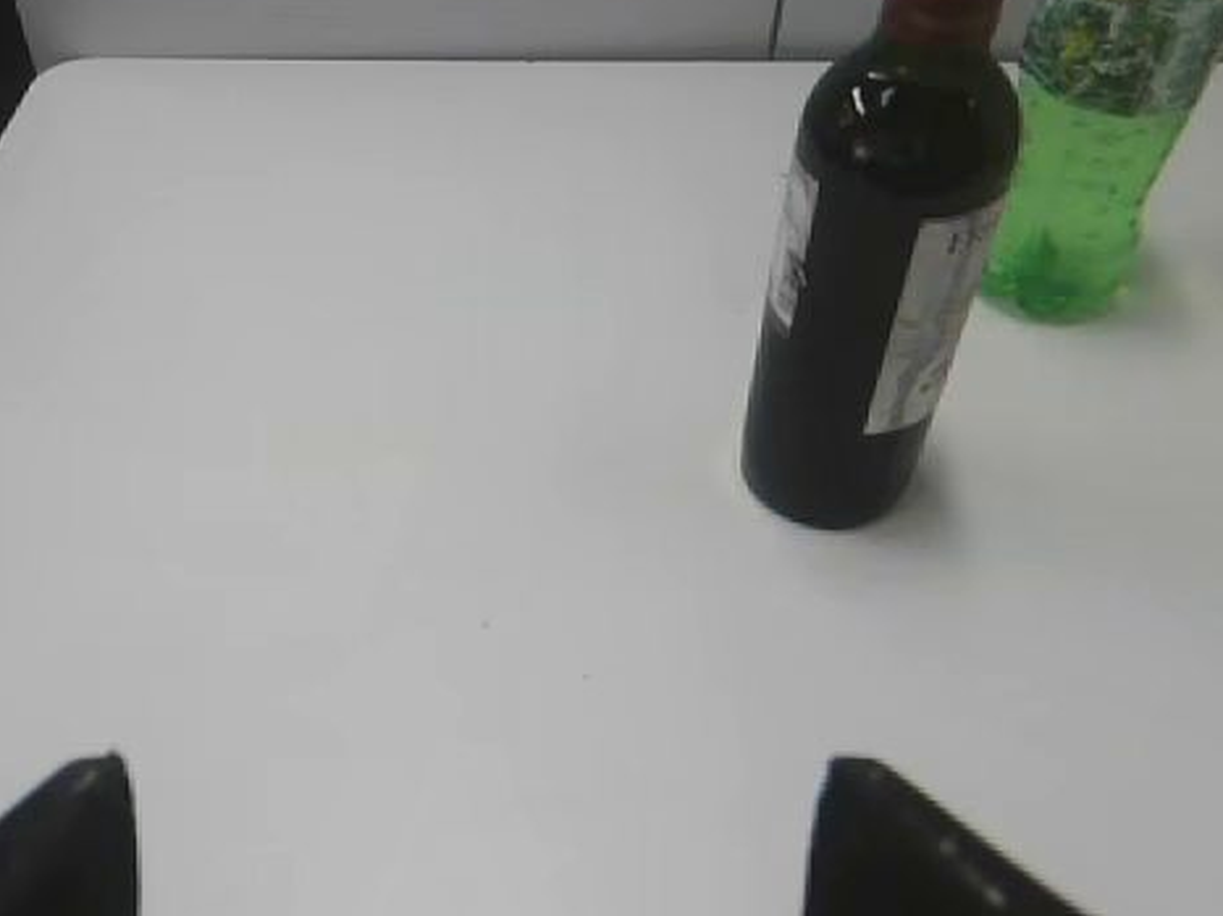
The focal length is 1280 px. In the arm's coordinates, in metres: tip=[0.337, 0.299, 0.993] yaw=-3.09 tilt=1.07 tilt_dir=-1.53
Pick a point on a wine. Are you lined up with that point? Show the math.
Wine: pixel (877, 261)
Spot straight below the gripper: below the image
Error right in the image ≈ 0.116 m
Error up in the image ≈ 0.228 m
Image right, in the arm's axes = (cos(yaw), sin(yaw)) = (cos(-3.09), sin(-3.09)) = (-0.999, -0.052)
Image up, in the arm's axes = (-sin(yaw), cos(yaw)) = (0.052, -0.999)
Move = error right · image right + error up · image up = 0.116 · (-0.999, -0.052) + 0.228 · (0.052, -0.999) = (-0.104, -0.234) m
Target = tip + move = (0.337, 0.299) + (-0.104, -0.234) = (0.233, 0.065) m
Length of the move = √((-0.104)² + (-0.234)²) = 0.256 m
Lined up (within 0.02 m)? 0.256 ≥ 0.02, so no
